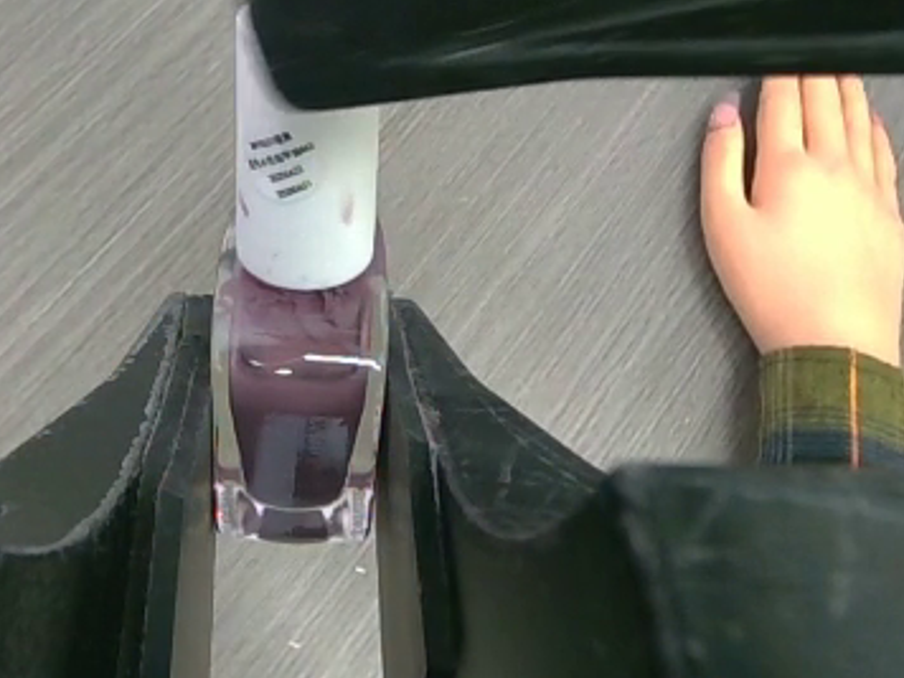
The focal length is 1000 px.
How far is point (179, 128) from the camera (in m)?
0.435
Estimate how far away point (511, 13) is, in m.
0.078
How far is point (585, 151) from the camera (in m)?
0.447
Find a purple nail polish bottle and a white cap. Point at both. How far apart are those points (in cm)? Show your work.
Purple nail polish bottle: at (300, 300), depth ≈ 11.2 cm
White cap: at (305, 166), depth ≈ 10.0 cm
Gap in the image plane ≈ 1.5 cm
Depth gap = 11.2 - 10.0 = 1.2 cm
Straight-line distance = √(gap in the image plane² + depth gap²) = √(1.5² + 1.2²) = 1.9 cm
